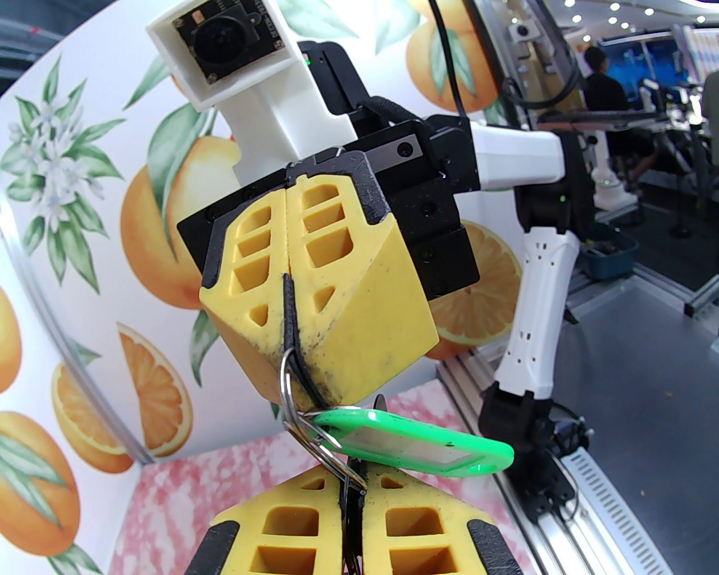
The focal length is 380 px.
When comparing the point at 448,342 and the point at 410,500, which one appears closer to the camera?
the point at 410,500

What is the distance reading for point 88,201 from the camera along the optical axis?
21.73 inches

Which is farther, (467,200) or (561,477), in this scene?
(467,200)

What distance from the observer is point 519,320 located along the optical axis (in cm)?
38.9

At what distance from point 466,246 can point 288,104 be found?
0.086 m

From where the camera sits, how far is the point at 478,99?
1.888 feet

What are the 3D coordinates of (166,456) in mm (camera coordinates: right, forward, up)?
(-443, 759, -401)

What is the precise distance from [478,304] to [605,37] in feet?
12.568

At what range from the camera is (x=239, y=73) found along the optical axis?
0.102m

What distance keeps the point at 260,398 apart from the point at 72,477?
45.3 cm

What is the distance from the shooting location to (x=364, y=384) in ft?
0.241

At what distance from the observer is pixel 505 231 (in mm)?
663

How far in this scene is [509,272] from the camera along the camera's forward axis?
0.691 metres

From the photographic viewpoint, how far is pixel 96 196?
21.73 inches

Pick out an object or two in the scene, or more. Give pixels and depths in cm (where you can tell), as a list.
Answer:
- green key [415, 442]: 7.1 cm
- dark grey keyring [305, 433]

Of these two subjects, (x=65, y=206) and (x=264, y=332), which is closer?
(x=264, y=332)

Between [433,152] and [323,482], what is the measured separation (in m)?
0.115

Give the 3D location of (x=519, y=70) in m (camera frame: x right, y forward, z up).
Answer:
(0.299, 0.534, 0.388)
